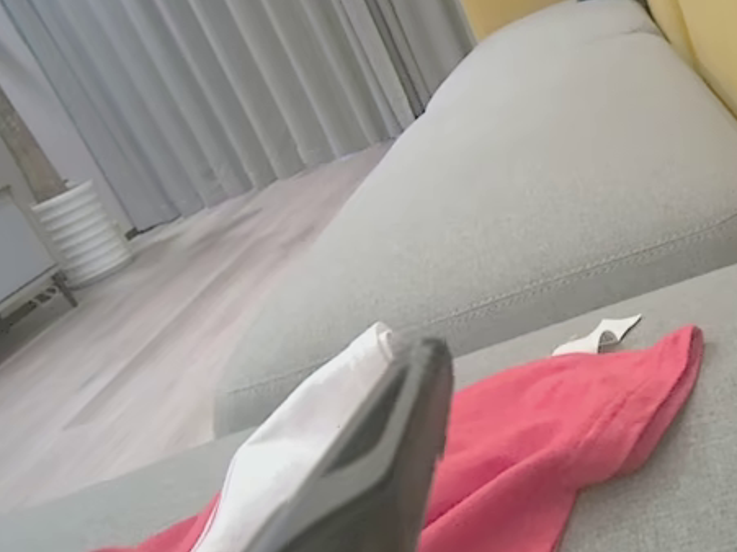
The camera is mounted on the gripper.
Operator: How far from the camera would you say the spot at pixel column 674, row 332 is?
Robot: 0.350 m.
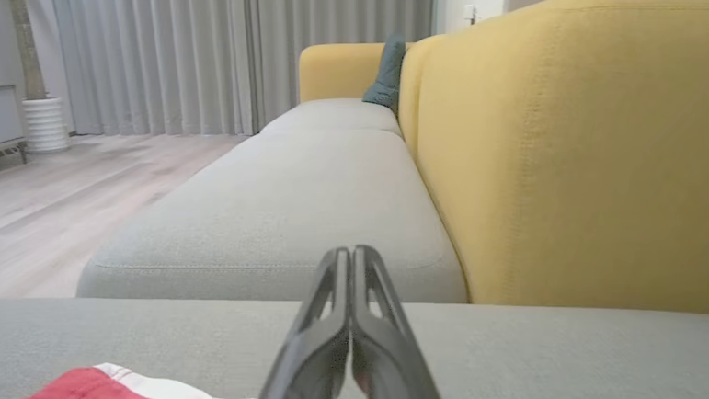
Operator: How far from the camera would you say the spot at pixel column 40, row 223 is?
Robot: 1.736 m.
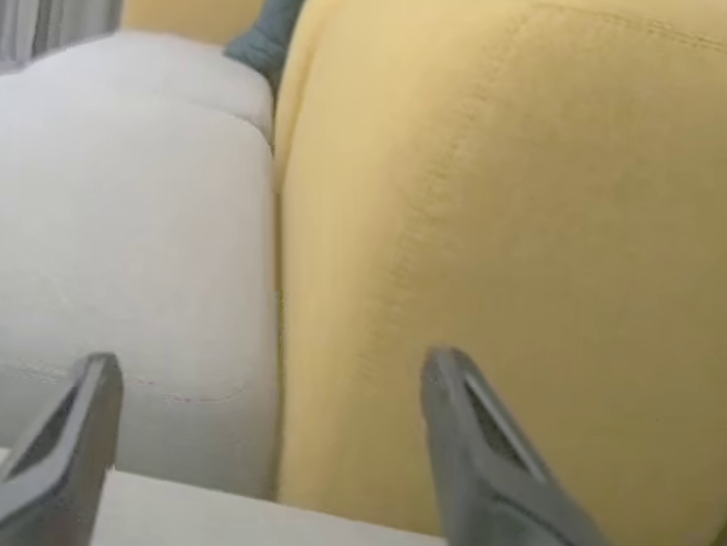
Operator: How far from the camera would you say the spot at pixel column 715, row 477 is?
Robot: 0.523 m.
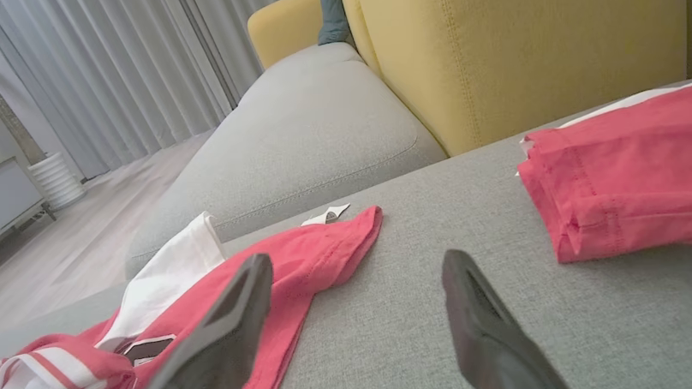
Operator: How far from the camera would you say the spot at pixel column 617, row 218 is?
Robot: 0.199 m.
